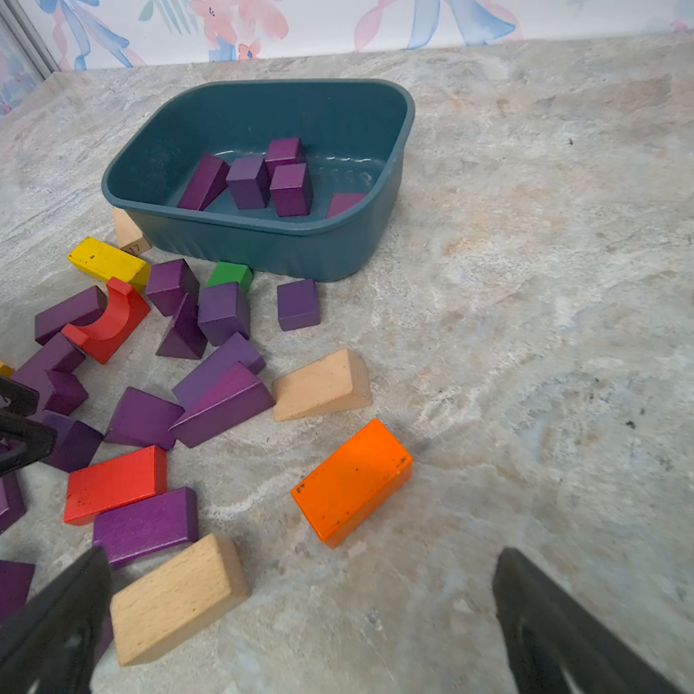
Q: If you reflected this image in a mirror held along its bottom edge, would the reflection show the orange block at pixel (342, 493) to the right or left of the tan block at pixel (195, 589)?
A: Right
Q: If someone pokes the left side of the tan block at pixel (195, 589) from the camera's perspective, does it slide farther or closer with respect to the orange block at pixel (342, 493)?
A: Closer
